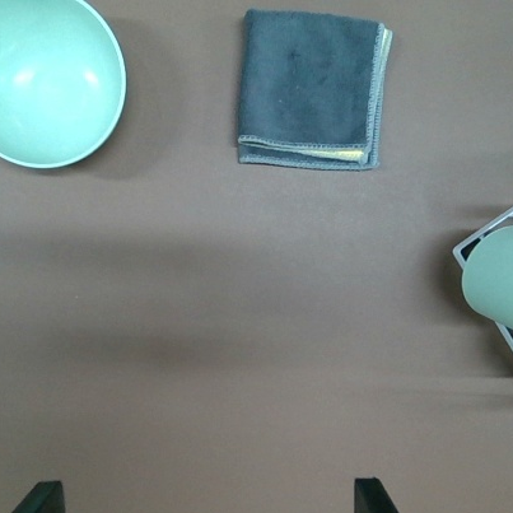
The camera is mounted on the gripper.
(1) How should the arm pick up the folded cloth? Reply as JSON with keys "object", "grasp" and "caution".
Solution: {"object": "folded cloth", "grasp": "come down from above and pinch all the layers together near the middle", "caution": "lift slowly so it doesn't unfold"}
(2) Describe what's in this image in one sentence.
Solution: A brownish-grey surface seen from above, with a mint green bowl at the top left, a folded dark blue-grey cloth near the top, a partly visible mint green rounded object on a light-edged item at the right, and two dark gripper fingers at the bottom edge.
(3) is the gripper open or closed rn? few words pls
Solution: Open, fingers apart
(4) Does the TCP fall short of the green bowl near (38, 83) after 20 cm along its heading?
Solution: Yes
